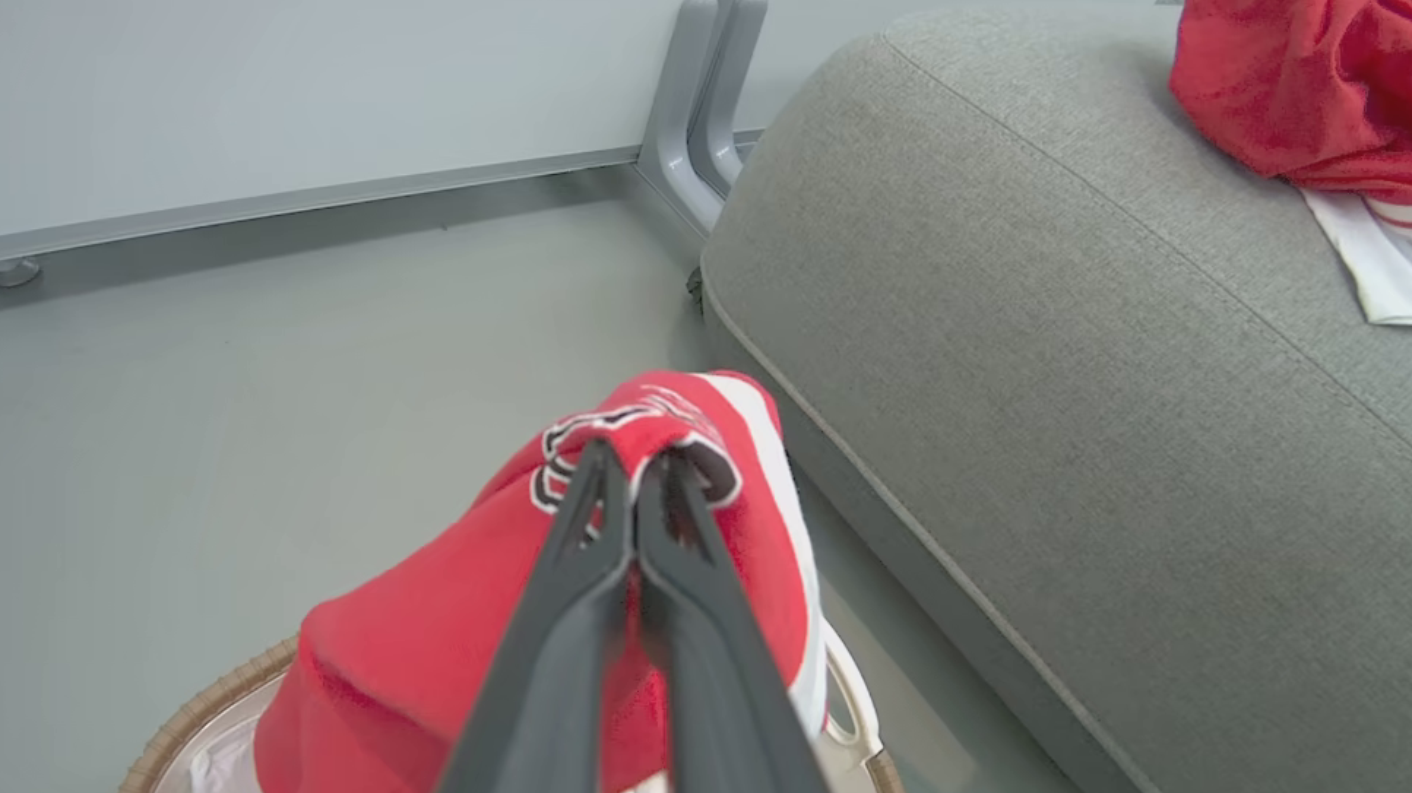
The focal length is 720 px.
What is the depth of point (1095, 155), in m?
0.363
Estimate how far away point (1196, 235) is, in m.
0.337
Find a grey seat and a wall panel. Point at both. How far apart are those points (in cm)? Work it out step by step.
Grey seat: pixel (1079, 397), depth ≈ 35.9 cm
Wall panel: pixel (116, 48), depth ≈ 42.5 cm
Difference across the image ≈ 58.3 cm
Depth difference = 42.5 − 35.9 = 6.6 cm
Straight-line distance = √(difference across the image² + depth difference²) = √(58.3² + 6.6²) = 58.7 cm
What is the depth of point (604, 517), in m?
0.083
